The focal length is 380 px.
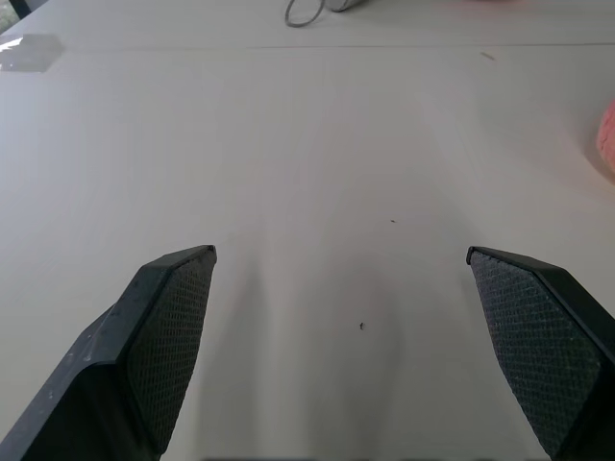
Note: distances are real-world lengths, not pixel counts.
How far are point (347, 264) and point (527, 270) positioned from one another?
0.065 metres

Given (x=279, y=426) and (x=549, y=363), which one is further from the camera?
(x=279, y=426)

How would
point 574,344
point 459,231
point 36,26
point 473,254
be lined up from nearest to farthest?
point 574,344 < point 473,254 < point 459,231 < point 36,26

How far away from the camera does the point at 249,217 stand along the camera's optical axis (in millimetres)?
153

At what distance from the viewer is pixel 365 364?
0.360 feet

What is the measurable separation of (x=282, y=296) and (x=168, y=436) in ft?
0.201

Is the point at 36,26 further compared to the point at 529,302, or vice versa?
the point at 36,26

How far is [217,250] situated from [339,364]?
6.3 cm

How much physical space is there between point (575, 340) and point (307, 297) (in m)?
0.078

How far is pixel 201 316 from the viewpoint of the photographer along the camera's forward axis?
9.2 centimetres

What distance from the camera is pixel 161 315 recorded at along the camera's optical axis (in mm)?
69

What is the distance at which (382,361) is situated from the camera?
0.359 feet

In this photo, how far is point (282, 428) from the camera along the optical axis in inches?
3.90

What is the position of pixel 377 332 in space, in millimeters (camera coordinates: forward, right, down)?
(115, 21, 31)

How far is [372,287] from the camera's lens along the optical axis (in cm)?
12.5

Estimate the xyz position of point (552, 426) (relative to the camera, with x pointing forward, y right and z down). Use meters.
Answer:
(0.066, 0.043, 0.034)

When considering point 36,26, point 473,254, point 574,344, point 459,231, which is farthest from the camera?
point 36,26

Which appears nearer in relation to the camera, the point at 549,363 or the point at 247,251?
the point at 549,363

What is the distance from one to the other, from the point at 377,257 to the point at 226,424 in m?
0.071

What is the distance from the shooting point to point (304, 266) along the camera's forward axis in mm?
134

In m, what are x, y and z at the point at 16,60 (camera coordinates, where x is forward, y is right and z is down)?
(0.272, -0.210, -0.124)

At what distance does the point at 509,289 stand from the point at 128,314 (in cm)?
7.6

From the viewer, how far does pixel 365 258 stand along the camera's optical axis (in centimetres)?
13.4
